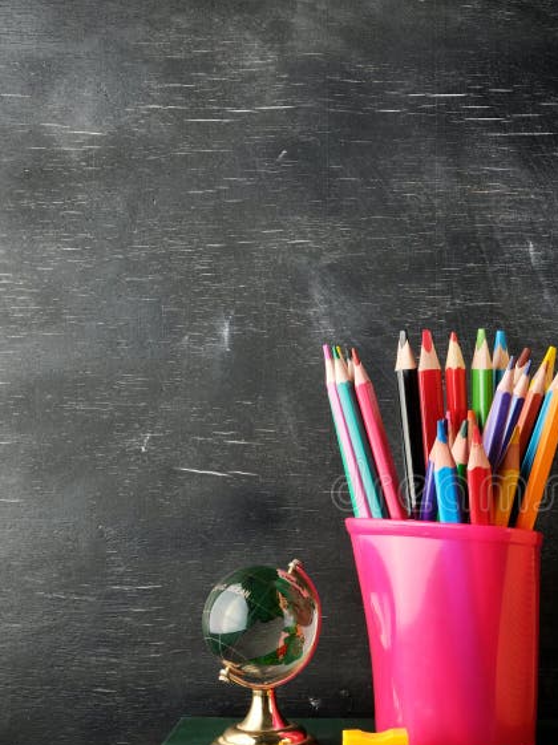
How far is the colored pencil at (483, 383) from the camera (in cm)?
110.9
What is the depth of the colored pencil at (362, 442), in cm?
110.5
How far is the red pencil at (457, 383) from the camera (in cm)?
111.3
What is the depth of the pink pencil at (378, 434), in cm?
110.5
